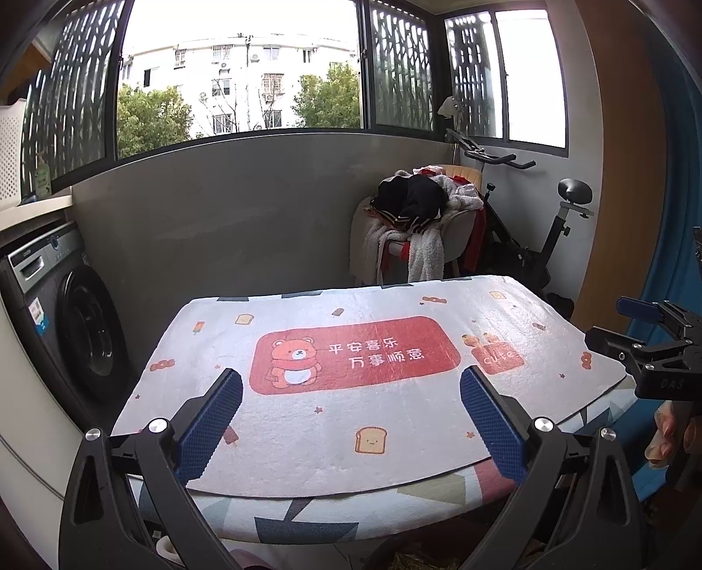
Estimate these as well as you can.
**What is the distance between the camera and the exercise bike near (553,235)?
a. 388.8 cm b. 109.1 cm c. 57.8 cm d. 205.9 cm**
b. 109.1 cm

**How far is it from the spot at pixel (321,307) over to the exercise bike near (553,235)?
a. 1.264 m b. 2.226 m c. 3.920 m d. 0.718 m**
a. 1.264 m

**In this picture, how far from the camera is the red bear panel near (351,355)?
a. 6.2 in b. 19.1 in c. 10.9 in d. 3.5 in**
b. 19.1 in

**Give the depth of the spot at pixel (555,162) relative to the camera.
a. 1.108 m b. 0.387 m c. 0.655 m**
a. 1.108 m

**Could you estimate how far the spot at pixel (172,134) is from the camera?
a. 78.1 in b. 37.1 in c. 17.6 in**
b. 37.1 in

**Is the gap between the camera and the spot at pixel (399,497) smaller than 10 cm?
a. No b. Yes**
a. No

